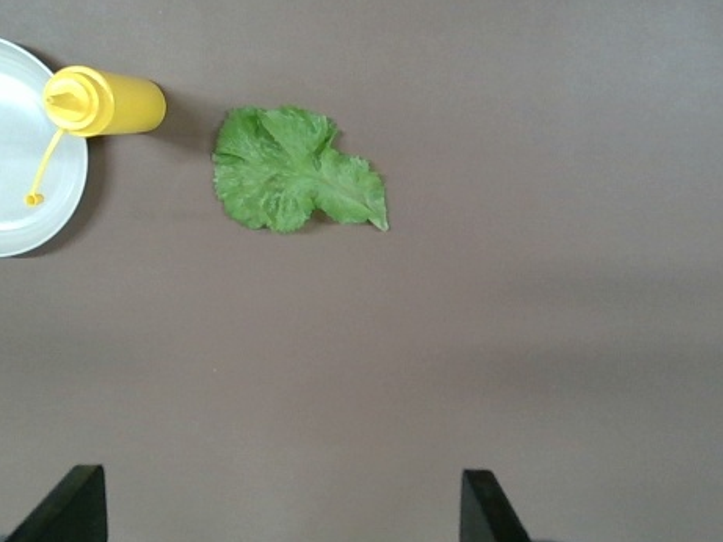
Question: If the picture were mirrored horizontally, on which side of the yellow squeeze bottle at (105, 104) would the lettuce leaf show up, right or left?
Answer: left

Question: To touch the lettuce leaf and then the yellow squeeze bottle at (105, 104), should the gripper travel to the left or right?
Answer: left

